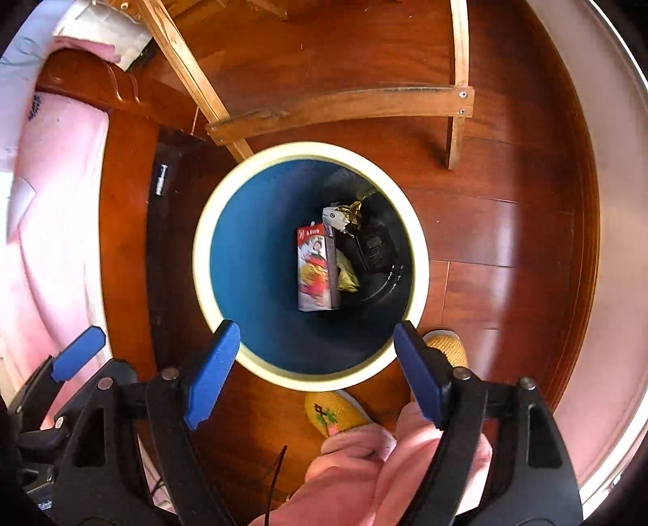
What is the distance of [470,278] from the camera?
39.9 cm

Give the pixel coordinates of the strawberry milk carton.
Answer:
[315, 269]

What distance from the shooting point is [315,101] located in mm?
296

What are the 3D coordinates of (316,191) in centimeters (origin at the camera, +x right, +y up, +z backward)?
(-0.1, 8.7, -33.8)

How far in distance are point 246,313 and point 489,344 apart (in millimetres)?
452

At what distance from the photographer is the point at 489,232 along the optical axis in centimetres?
38.1

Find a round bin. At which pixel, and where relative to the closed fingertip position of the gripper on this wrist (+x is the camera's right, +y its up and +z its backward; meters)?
(202, 251), offset (-0.128, 0.039, -0.128)

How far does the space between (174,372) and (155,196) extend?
72.5cm

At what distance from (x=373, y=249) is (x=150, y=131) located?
0.509 metres

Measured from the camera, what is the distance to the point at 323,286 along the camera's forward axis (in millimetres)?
391

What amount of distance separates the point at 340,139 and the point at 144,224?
17.02 inches

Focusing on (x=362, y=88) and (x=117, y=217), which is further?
(x=117, y=217)

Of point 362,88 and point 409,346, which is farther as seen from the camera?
point 362,88

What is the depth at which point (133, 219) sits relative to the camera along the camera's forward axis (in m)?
0.391

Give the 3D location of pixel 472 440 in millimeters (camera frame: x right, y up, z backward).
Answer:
(41, -50, -42)

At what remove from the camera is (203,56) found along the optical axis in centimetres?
56.7

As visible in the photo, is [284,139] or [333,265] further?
[284,139]

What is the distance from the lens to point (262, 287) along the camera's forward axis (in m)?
0.352

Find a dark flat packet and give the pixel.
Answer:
(375, 247)

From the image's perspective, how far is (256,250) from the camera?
1.117 feet
